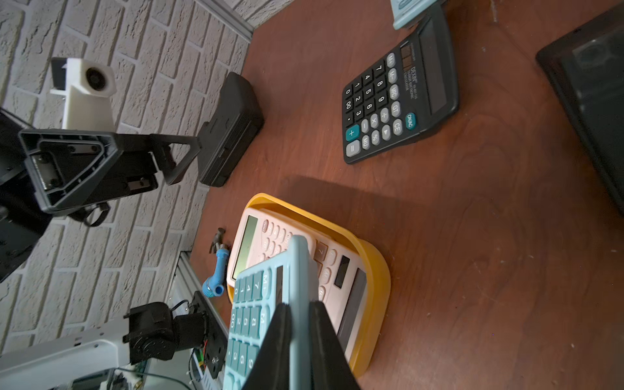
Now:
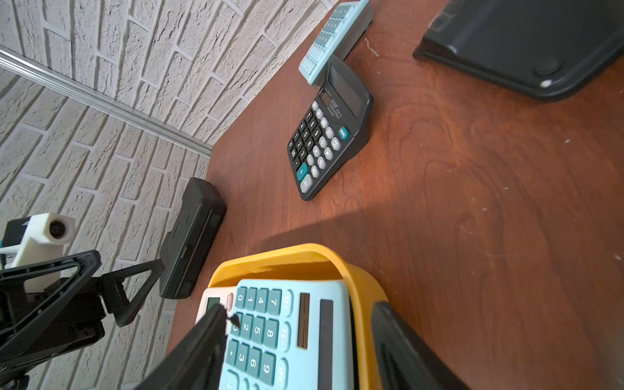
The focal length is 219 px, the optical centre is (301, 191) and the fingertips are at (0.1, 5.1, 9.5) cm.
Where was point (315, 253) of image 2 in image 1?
[343, 235]
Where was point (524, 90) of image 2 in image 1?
[611, 191]
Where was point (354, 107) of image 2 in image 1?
[435, 99]
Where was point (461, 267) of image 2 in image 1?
[457, 289]
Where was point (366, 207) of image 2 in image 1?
[402, 201]
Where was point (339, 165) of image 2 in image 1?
[392, 147]
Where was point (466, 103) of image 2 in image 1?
[553, 155]
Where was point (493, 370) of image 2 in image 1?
[441, 355]
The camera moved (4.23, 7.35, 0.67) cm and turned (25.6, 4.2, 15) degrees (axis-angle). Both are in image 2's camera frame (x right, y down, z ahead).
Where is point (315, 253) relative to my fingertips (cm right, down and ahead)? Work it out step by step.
Match in image 1: (343, 235)
Lens distortion: small
With the camera's turn undone = (343, 235) rotated by (-25.6, -4.2, -15) degrees = (360, 338)
Shift in y = 338 - 253 = 85 px
Pixels from centre = 338 - 191 = 147 px
Depth = (focal length · move down - pixels from centre · move ahead) / shift = (219 · 7.35 - 147 · 0.67) / 85 = (1609.65 - 98.49) / 85 = 1511.16 / 85 = 17.8 cm
Right of the camera ≈ 1.1 cm
Down from the camera ≈ 4.7 cm
Offset = (right, down, depth) - fingertips = (1.1, 4.7, 17.8) - (0.1, 5.1, 9.5) = (1.0, -0.4, 8.3) cm
If I closed now, would that point be between the fingertips? no
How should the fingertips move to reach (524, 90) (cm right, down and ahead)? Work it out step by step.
Match in image 1: (611, 191)
Lens distortion: small
With the camera's turn undone = (611, 191) rotated by (-25.6, -4.2, -15) degrees = (575, 212)
Shift in y = 212 - 90 = 122 px
Pixels from centre = 212 - 191 = 21 px
Depth = (focal length · move down - pixels from centre · move ahead) / shift = (219 · 7.35 - 21 · 0.67) / 122 = (1609.65 - 14.07) / 122 = 1595.58 / 122 = 13.1 cm
Right of the camera ≈ 13.4 cm
Down from the camera ≈ -5.6 cm
Offset = (right, down, depth) - fingertips = (13.4, -5.6, 13.1) - (0.1, 5.1, 9.5) = (13.3, -10.7, 3.6) cm
If I closed now, would that point be between the fingertips? no
